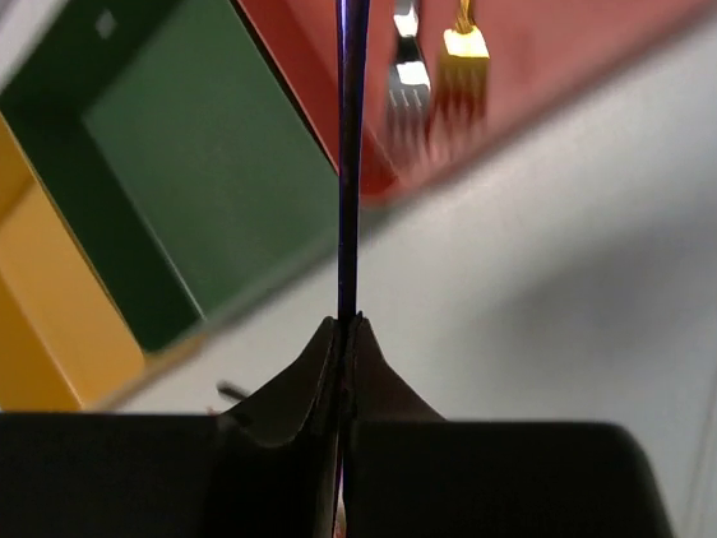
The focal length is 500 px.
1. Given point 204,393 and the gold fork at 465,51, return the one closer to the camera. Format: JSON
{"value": "gold fork at 465,51"}
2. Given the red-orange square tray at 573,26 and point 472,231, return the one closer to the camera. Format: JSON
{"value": "red-orange square tray at 573,26"}
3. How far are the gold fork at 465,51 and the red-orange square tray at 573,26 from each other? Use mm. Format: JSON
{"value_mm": 53}
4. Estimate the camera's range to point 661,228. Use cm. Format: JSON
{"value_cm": 24.0}
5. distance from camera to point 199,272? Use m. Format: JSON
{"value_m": 0.365}
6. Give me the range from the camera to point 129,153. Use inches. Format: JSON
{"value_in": 14.5}
